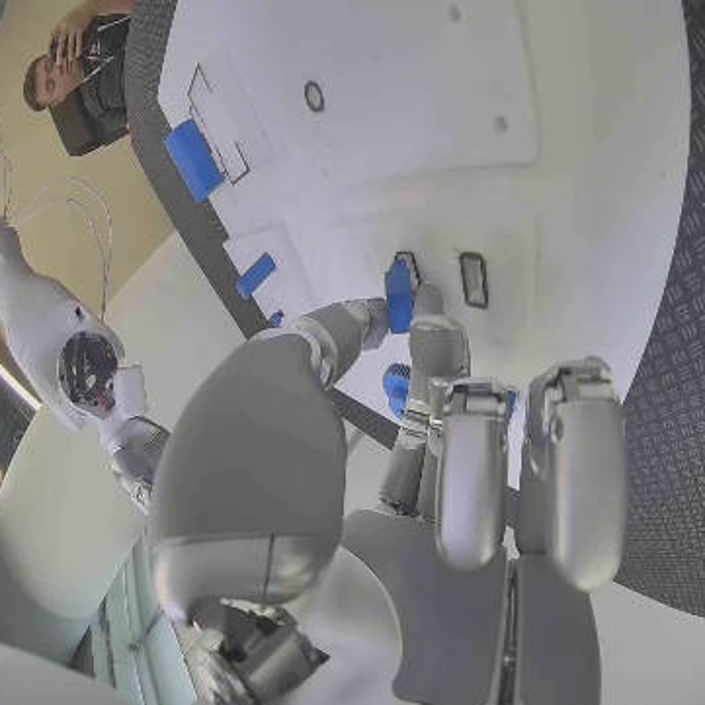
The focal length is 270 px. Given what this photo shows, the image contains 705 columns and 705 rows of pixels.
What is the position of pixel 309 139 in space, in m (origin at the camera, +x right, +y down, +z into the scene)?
(-0.023, -0.087, 0.118)

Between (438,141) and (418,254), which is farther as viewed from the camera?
(418,254)

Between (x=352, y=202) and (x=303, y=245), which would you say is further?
(x=303, y=245)

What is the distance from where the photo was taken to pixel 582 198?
58mm

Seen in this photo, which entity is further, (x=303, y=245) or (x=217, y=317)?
(x=217, y=317)

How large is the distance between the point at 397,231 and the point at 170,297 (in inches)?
58.63

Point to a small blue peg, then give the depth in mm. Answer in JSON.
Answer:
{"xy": [399, 295], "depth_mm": 120}

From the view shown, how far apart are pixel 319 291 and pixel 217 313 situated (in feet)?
4.716

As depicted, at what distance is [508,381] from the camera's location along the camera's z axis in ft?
0.442

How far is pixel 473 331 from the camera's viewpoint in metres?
0.122

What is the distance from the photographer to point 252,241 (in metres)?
0.226

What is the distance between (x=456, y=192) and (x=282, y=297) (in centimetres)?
20.8

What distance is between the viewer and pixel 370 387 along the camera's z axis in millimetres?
294

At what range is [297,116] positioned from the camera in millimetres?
112

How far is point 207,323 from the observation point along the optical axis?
141.0 centimetres

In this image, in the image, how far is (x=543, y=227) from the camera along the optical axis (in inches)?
2.91

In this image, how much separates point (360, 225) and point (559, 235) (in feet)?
0.313

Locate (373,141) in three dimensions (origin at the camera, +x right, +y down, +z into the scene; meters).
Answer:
(0.008, -0.069, 0.095)
